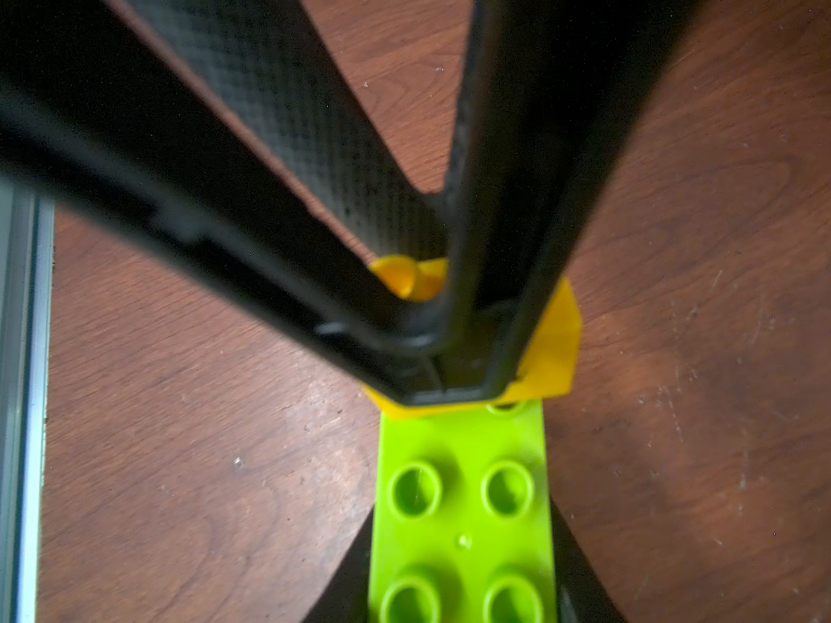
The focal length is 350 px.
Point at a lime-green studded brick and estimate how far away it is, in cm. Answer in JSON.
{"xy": [462, 559], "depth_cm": 6.2}
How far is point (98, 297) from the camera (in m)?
0.17
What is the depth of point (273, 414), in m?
0.14
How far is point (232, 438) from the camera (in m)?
0.14
